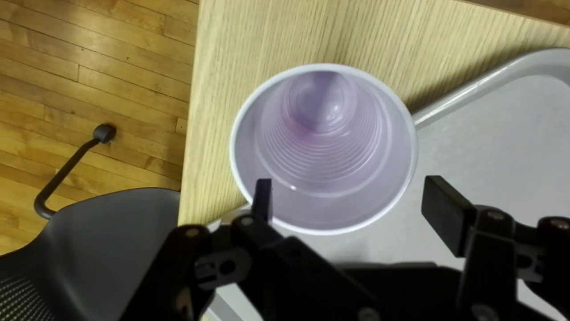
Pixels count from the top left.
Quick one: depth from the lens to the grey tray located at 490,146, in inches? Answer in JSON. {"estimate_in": 10.5}
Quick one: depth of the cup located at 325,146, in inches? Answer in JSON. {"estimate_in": 9.8}
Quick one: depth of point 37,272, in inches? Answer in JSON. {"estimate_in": 28.1}
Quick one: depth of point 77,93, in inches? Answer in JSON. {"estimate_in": 42.1}
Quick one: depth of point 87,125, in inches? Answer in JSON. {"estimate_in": 43.8}
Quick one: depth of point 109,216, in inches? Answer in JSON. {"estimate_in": 27.6}
